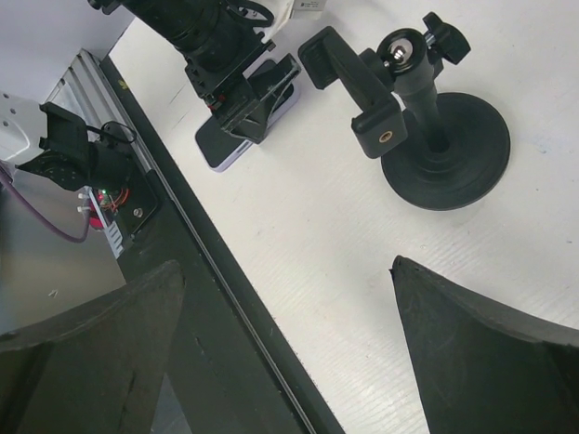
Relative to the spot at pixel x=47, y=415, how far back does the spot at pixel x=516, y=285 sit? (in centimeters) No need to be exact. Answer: 23cm
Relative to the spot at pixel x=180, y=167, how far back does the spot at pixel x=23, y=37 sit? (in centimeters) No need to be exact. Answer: 11cm
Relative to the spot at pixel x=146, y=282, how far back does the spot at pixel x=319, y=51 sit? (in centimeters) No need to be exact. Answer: 9cm
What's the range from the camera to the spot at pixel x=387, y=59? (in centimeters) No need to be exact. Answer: 20cm
